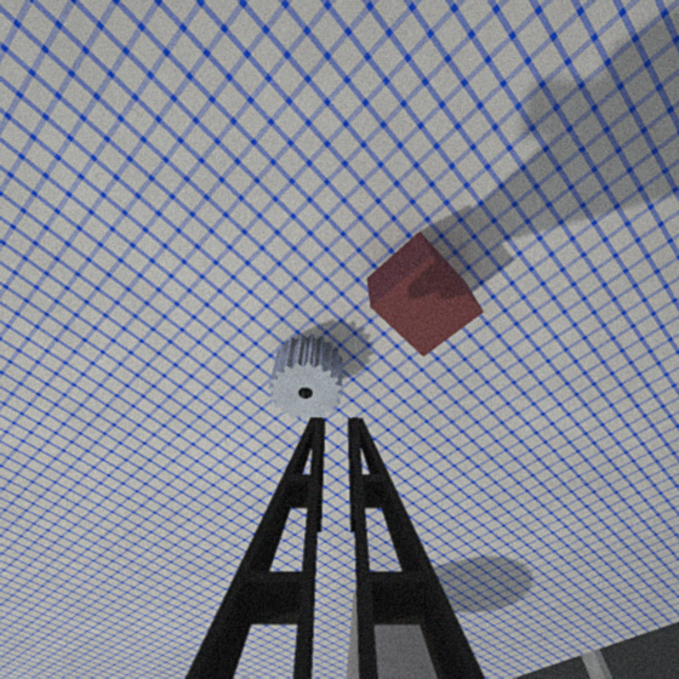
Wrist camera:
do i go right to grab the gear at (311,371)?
No
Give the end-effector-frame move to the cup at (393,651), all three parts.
Right 35 mm / down 219 mm / forward 32 mm
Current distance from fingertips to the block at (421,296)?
62 mm
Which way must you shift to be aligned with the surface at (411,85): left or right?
Right
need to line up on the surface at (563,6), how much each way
Right 73 mm / up 108 mm
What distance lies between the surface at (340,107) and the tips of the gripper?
112 mm
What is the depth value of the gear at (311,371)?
185 mm
